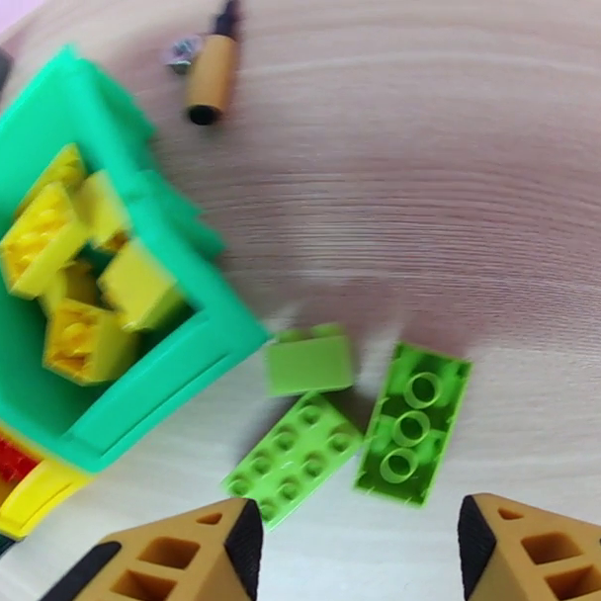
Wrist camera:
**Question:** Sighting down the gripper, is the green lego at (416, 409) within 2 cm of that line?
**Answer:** no

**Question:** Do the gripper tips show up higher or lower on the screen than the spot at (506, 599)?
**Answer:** higher

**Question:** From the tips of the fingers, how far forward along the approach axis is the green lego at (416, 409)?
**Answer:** 2.7 in

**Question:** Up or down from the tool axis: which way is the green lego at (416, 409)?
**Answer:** down

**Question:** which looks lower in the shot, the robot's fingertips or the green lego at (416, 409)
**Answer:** the robot's fingertips

